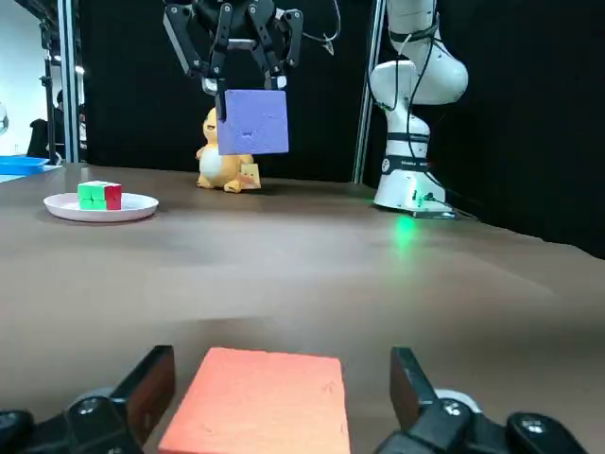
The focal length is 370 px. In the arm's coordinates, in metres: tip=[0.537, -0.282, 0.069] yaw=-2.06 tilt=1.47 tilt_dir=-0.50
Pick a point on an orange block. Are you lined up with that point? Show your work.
Orange block: pixel (250, 402)
Spot straight below the gripper: (283, 365)
Offset right in the image ≈ -0.010 m
Offset up in the image ≈ -0.024 m
Image right, in the arm's axes = (cos(yaw), sin(yaw)) = (cos(-2.06), sin(-2.06)) = (-0.470, -0.883)
Image up, in the arm's axes = (-sin(yaw), cos(yaw)) = (0.883, -0.470)
Move = offset right · image right + offset up · image up = -0.010 · (-0.470, -0.883) + (-0.024) · (0.883, -0.470) = (-0.016, 0.020) m
Target = tip + move = (0.537, -0.282) + (-0.016, 0.020) = (0.521, -0.262) m
Distance to move = √((-0.016)² + 0.020²) = 0.026 m
Lined up (within 0.02 m)? 0.026 ≥ 0.02, so no
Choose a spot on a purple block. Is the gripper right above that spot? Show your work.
Purple block: pixel (255, 127)
Spot straight below the gripper: (283, 365)
Offset right in the image ≈ -0.050 m
Offset up in the image ≈ 0.237 m
Image right, in the arm's axes = (cos(yaw), sin(yaw)) = (cos(-2.06), sin(-2.06)) = (-0.470, -0.883)
Image up, in the arm's axes = (-sin(yaw), cos(yaw)) = (0.883, -0.470)
Move = offset right · image right + offset up · image up = -0.050 · (-0.470, -0.883) + 0.237 · (0.883, -0.470) = (0.233, -0.067) m
Target = tip + move = (0.537, -0.282) + (0.233, -0.067) = (0.770, -0.349) m
Distance to move = √(0.233² + (-0.067)²) = 0.242 m
Lined up (within 0.02 m)? 0.242 ≥ 0.02, so no
